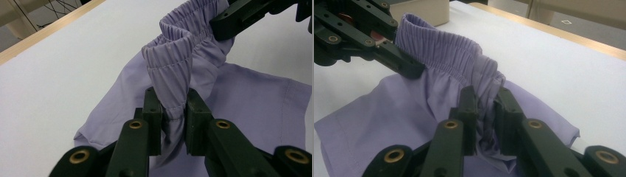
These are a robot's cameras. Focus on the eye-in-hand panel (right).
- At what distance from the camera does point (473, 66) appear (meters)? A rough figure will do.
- 0.11m
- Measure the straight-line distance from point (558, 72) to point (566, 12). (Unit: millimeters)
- 1527mm
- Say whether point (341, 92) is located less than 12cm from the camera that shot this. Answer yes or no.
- No
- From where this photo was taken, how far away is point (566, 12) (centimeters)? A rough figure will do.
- 145cm
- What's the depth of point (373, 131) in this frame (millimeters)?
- 191mm
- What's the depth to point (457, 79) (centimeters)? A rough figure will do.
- 12cm
